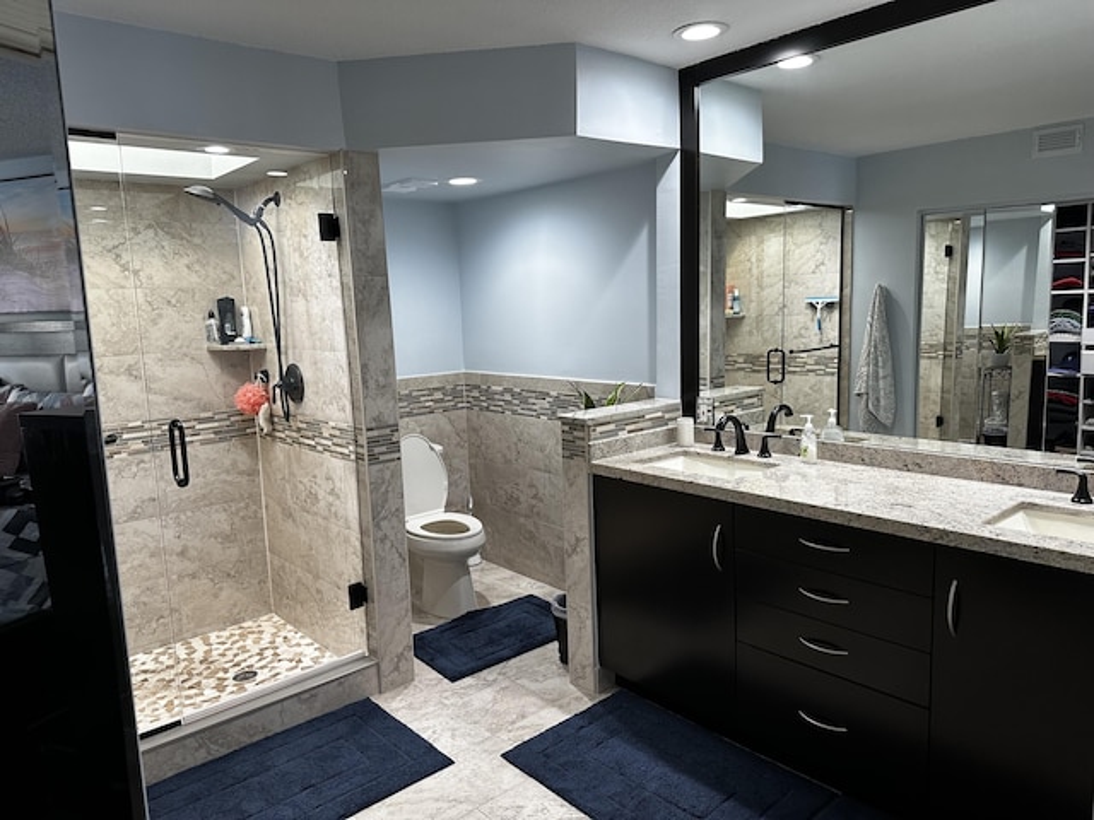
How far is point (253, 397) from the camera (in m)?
3.461
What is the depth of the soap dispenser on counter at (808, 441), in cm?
273.6
